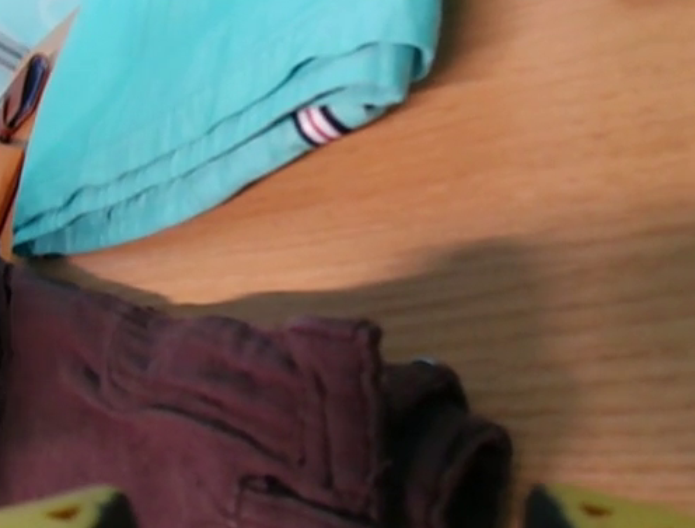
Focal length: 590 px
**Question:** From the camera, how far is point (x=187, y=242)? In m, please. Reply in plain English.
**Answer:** Point (x=187, y=242) sits about 0.27 meters away.

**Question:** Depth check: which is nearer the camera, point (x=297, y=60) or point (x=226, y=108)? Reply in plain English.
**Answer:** Should be point (x=297, y=60).

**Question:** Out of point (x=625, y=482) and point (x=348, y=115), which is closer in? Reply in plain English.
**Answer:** Closer: point (x=625, y=482)

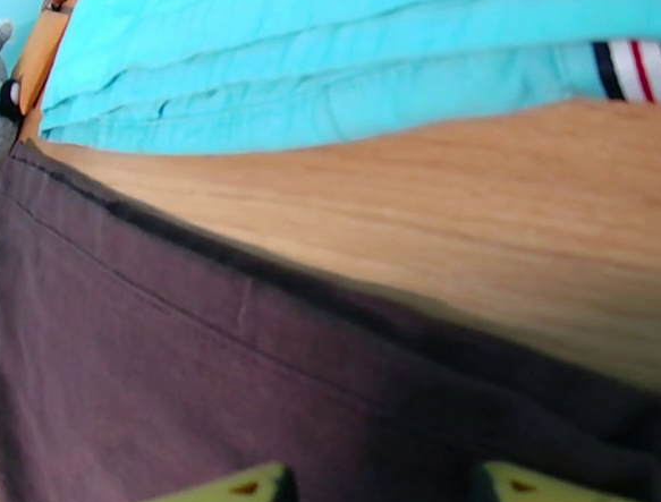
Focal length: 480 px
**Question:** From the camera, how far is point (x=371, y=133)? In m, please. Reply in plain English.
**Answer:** Point (x=371, y=133) sits about 0.11 meters away.

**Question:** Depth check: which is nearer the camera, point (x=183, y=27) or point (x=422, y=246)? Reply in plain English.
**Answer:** Should be point (x=422, y=246).

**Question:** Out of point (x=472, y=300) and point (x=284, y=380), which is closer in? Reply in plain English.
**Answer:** Closer: point (x=472, y=300)

